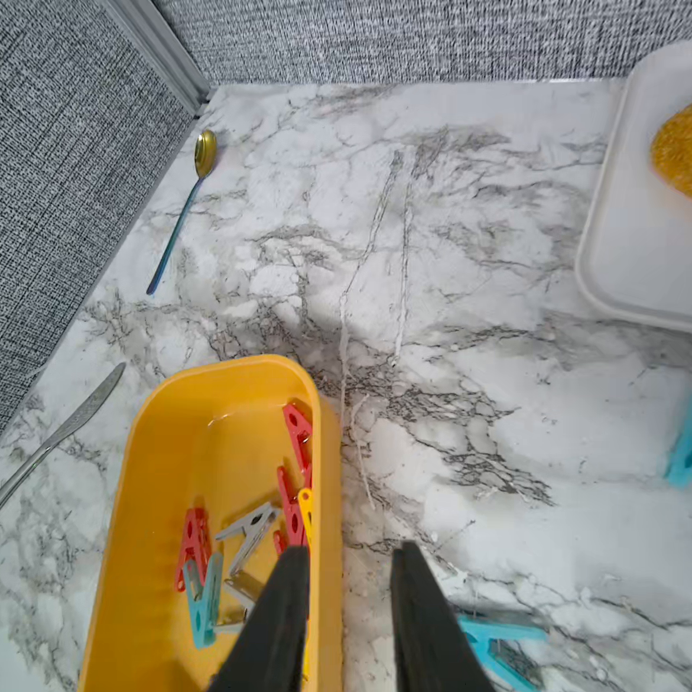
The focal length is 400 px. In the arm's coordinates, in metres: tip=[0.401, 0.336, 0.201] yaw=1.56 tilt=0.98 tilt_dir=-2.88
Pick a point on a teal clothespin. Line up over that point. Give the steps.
Teal clothespin: at (483, 631)
Where the gripper would land: (458, 564)
Gap right in the picture: about 0.011 m
Gap up in the picture: about -0.031 m
Picture right, in the arm's axes = (cos(yaw), sin(yaw)) = (cos(1.56), sin(1.56)) = (0.011, 1.000)
Picture up, in the arm's axes = (-sin(yaw), cos(yaw)) = (-1.000, 0.011)
Move = gap right * picture right + gap up * picture up = 0.011 * (0.011, 1.000) + (-0.031) * (-1.000, 0.011) = (0.031, 0.011) m
Target = tip + move = (0.401, 0.336) + (0.031, 0.011) = (0.432, 0.347) m
Distance to move = sqrt(0.031^2 + 0.011^2) = 0.033 m
Lined up before moving (within 0.02 m)? 0.033 >= 0.02, so no
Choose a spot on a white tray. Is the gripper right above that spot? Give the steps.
White tray: at (676, 267)
Where the gripper would land: (458, 564)
Gap right in the picture: about 0.159 m
Gap up in the picture: about 0.162 m
Picture right, in the arm's axes = (cos(yaw), sin(yaw)) = (cos(1.56), sin(1.56)) = (0.011, 1.000)
Picture up, in the arm's axes = (-sin(yaw), cos(yaw)) = (-1.000, 0.011)
Move = gap right * picture right + gap up * picture up = 0.159 * (0.011, 1.000) + 0.162 * (-1.000, 0.011) = (-0.160, 0.161) m
Target = tip + move = (0.401, 0.336) + (-0.160, 0.161) = (0.241, 0.497) m
Distance to move = sqrt((-0.160)^2 + 0.161^2) = 0.227 m
Lined up (within 0.02 m)? 0.227 >= 0.02, so no
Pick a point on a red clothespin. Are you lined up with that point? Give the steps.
Red clothespin: at (195, 535)
Where the gripper would land: (458, 564)
Gap right in the picture: about -0.198 m
Gap up in the picture: about 0.016 m
Picture right, in the arm's axes = (cos(yaw), sin(yaw)) = (cos(1.56), sin(1.56)) = (0.011, 1.000)
Picture up, in the arm's axes = (-sin(yaw), cos(yaw)) = (-1.000, 0.011)
Move = gap right * picture right + gap up * picture up = -0.198 * (0.011, 1.000) + 0.016 * (-1.000, 0.011) = (-0.018, -0.198) m
Target = tip + move = (0.401, 0.336) + (-0.018, -0.198) = (0.383, 0.138) m
Distance to move = sqrt((-0.018)^2 + (-0.198)^2) = 0.199 m
Lined up (within 0.02 m)? 0.199 >= 0.02, so no
